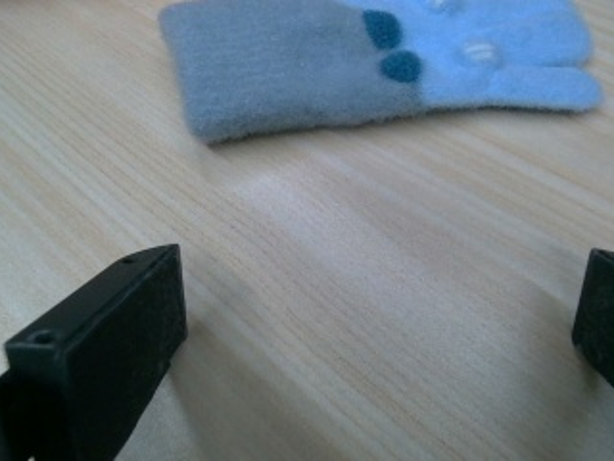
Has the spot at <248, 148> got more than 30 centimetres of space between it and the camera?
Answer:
No
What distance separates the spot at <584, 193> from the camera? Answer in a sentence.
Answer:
In camera coordinates, the spot at <584, 193> has a depth of 11.2 centimetres.
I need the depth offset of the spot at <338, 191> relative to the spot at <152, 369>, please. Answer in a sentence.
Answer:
Taking the spot at <152, 369> as the reference, the spot at <338, 191> is farther away by 4.2 centimetres.
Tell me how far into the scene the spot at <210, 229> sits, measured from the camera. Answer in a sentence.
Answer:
The spot at <210, 229> is at a depth of 11.5 centimetres.
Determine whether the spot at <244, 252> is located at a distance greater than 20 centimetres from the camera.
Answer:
No
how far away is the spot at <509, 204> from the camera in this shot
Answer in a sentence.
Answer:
The distance between the camera and the spot at <509, 204> comes out to 11.2 centimetres.
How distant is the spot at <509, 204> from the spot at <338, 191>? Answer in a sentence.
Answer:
The actual distance between the spot at <338, 191> and the spot at <509, 204> is close to 4.8 centimetres.
